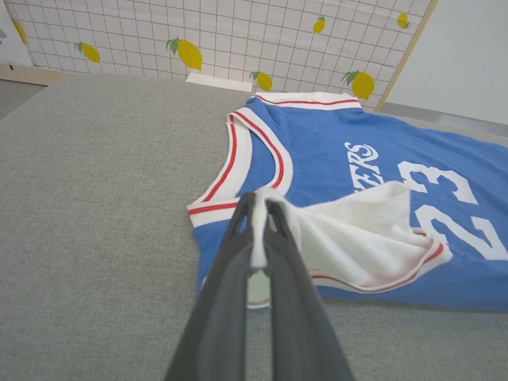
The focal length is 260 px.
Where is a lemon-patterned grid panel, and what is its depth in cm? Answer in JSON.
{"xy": [227, 36], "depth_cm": 81.1}
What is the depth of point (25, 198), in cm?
22.0
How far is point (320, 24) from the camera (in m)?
0.766
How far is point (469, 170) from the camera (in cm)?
32.1
